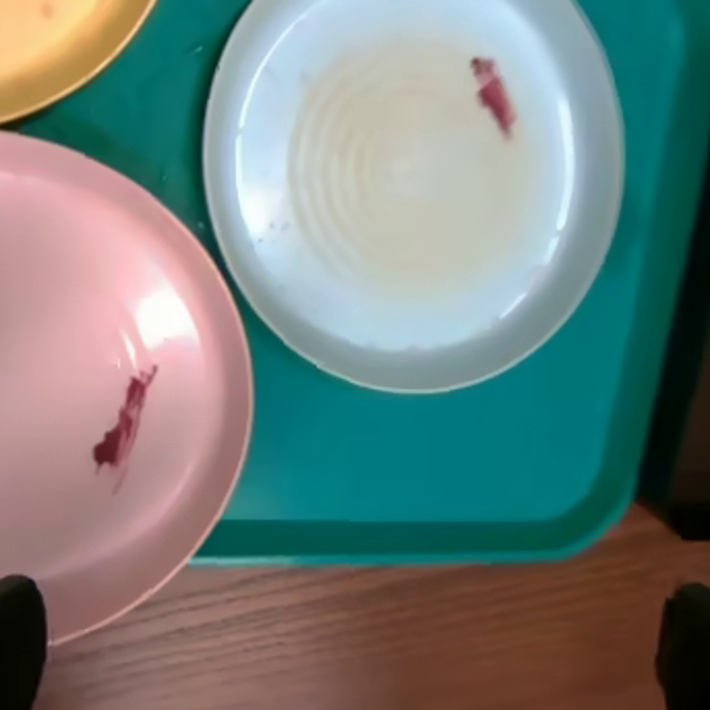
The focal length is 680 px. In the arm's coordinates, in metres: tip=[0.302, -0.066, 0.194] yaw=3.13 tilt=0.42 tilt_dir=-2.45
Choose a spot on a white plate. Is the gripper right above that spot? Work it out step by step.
White plate: pixel (402, 228)
Where the gripper would land: (200, 374)
Offset right in the image ≈ 0.089 m
Offset up in the image ≈ 0.059 m
Image right, in the arm's axes = (cos(yaw), sin(yaw)) = (cos(3.13), sin(3.13)) = (-1.000, 0.012)
Image up, in the arm's axes = (-sin(yaw), cos(yaw)) = (-0.012, -1.000)
Move = offset right × image right + offset up × image up = 0.089 × (-1.000, 0.012) + 0.059 × (-0.012, -1.000) = (-0.090, -0.058) m
Goal = tip + move = (0.302, -0.066) + (-0.090, -0.058) = (0.212, -0.124) m
Distance to move = √((-0.090)² + (-0.058)²) = 0.107 m
Lined up (within 0.02 m)? 0.107 ≥ 0.02, so no
